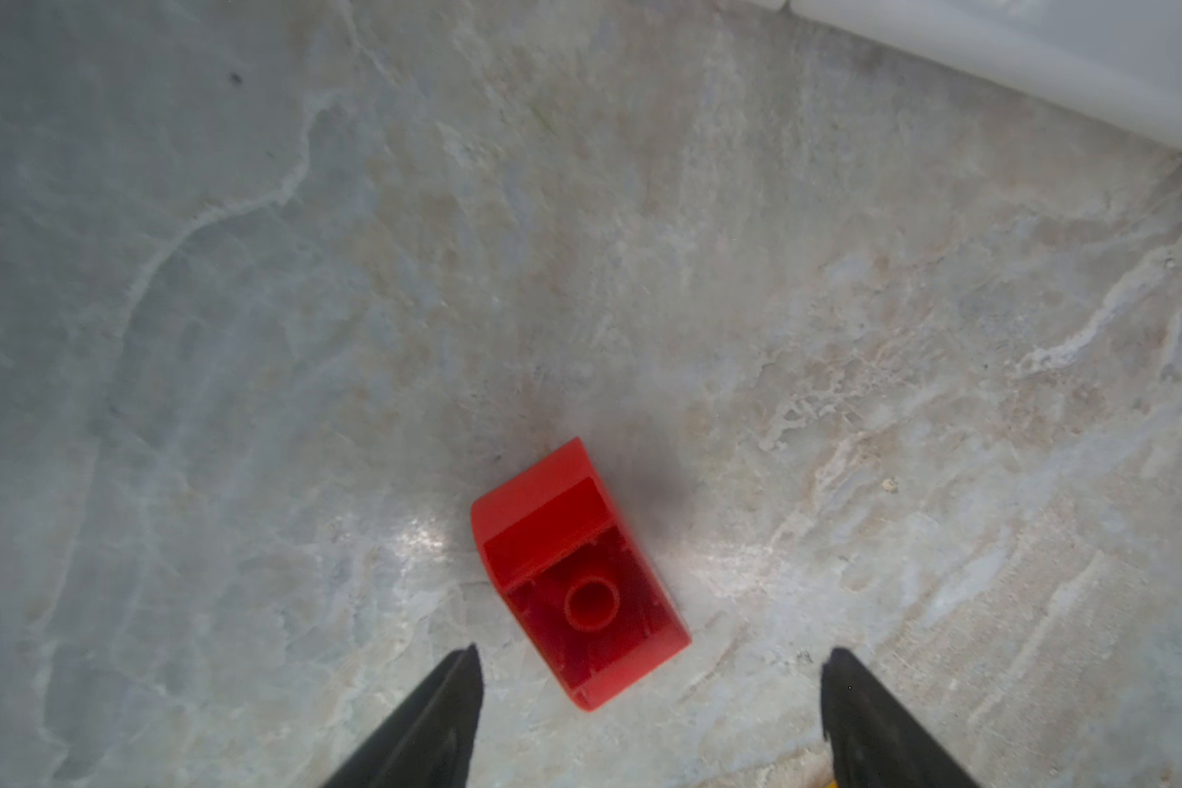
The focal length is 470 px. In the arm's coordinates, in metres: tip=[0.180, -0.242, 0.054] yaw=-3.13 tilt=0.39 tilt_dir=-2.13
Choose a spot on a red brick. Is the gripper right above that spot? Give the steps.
Red brick: pixel (581, 578)
Spot straight below the gripper: (633, 603)
Gap right in the image: about -0.013 m
Gap up in the image: about 0.007 m
Image right, in the arm's axes = (cos(yaw), sin(yaw)) = (cos(-3.13), sin(-3.13)) = (-1.000, -0.012)
Image up, in the arm's axes = (-sin(yaw), cos(yaw)) = (0.012, -1.000)
Move = gap right * image right + gap up * image up = -0.013 * (-1.000, -0.012) + 0.007 * (0.012, -1.000) = (0.013, -0.007) m
Target = tip + move = (0.180, -0.242) + (0.013, -0.007) = (0.193, -0.249) m
Distance to move = sqrt(0.013^2 + (-0.007)^2) = 0.015 m
Lined up (within 0.02 m)? 0.015 < 0.02, so yes
